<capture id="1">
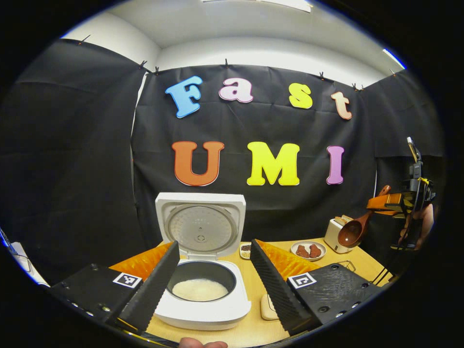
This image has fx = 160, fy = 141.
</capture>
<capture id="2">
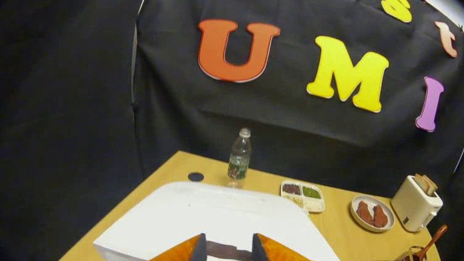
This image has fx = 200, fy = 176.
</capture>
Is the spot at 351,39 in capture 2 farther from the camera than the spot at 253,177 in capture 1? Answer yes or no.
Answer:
no
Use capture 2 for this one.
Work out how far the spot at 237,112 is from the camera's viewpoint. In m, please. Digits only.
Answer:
0.79
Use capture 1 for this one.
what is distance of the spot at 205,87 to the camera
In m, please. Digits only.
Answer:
0.89
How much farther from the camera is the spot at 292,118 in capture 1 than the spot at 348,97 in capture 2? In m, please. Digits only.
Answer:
0.20
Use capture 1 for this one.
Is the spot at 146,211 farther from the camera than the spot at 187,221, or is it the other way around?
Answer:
spot at 146,211
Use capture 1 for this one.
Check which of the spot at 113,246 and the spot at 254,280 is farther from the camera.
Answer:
spot at 113,246
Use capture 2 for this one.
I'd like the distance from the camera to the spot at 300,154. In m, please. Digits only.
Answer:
0.79
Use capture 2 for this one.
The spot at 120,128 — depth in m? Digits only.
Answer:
0.79
